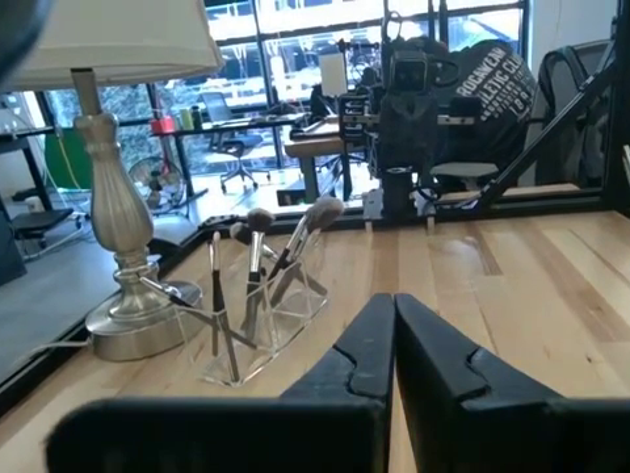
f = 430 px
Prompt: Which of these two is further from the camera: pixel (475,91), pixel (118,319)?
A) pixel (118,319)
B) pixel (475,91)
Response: B

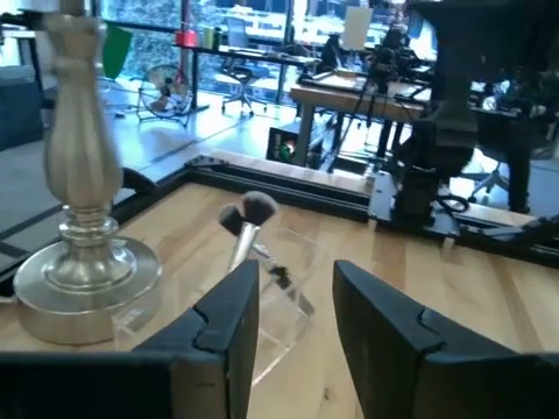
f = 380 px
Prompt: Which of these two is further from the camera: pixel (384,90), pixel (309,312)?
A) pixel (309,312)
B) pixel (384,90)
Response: B

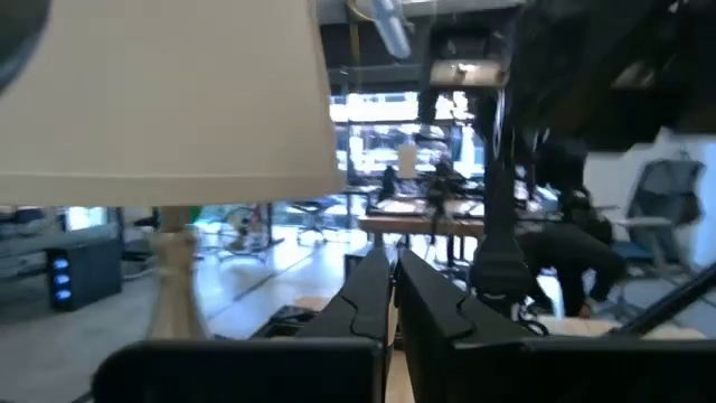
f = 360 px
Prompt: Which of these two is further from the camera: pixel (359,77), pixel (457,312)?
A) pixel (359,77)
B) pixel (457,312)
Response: A

